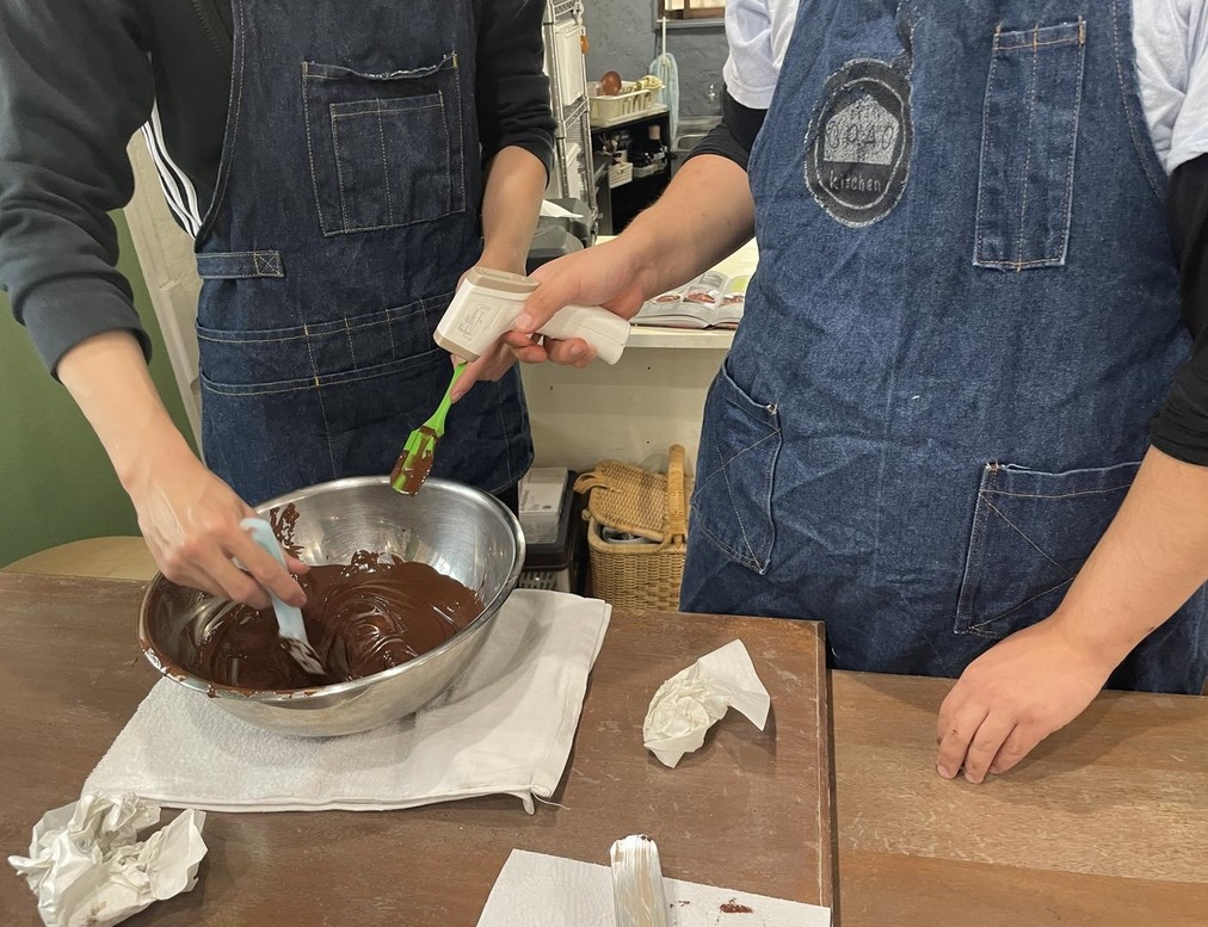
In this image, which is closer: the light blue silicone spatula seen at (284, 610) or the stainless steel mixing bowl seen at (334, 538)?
the light blue silicone spatula
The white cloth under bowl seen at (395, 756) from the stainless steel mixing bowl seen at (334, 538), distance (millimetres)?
233 millimeters
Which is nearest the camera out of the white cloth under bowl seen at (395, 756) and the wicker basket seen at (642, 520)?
the white cloth under bowl
